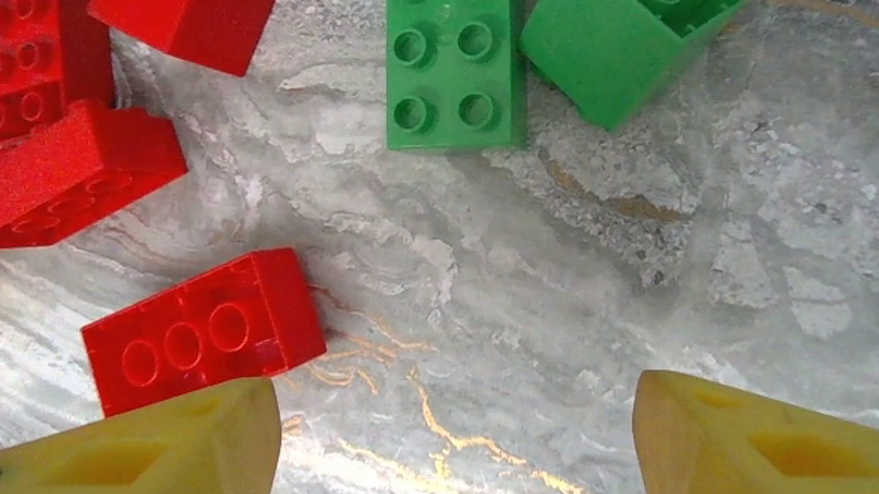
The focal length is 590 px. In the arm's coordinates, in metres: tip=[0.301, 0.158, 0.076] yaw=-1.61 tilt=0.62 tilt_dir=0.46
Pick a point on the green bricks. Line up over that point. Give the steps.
Green bricks: pixel (452, 17)
Spot straight below the gripper: (532, 338)
Error right in the picture ≈ -0.012 m
Error up in the picture ≈ 0.079 m
Picture right, in the arm's axes = (cos(yaw), sin(yaw)) = (cos(-1.61), sin(-1.61)) = (-0.039, -0.999)
Picture up, in the arm's axes = (-sin(yaw), cos(yaw)) = (0.999, -0.039)
Move = error right · picture right + error up · picture up = -0.012 · (-0.039, -0.999) + 0.079 · (0.999, -0.039) = (0.079, 0.009) m
Target = tip + move = (0.301, 0.158) + (0.079, 0.009) = (0.380, 0.167) m
Length of the move = √(0.079² + 0.009²) = 0.080 m
Lined up before the move (within 0.02 m)? 0.080 ≥ 0.02, so no
